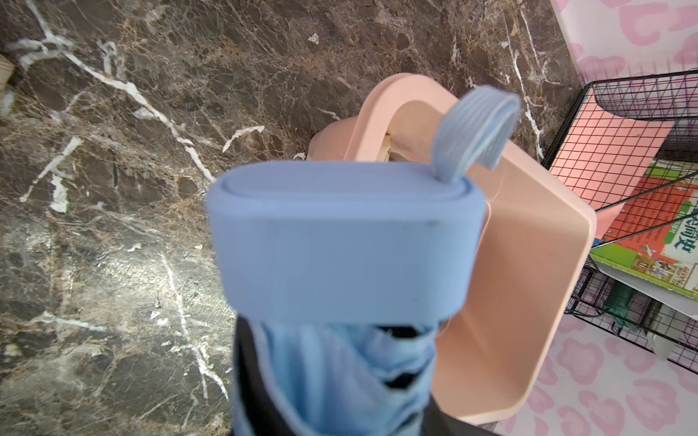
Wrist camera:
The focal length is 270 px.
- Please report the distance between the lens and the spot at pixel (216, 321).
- 26.6 cm.
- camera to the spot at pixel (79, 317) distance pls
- 21.2 cm.
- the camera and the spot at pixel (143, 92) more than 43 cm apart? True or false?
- False.
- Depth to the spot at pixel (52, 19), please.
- 16.5 cm.
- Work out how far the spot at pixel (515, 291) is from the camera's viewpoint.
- 30.6 cm.
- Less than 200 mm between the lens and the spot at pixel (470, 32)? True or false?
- False.
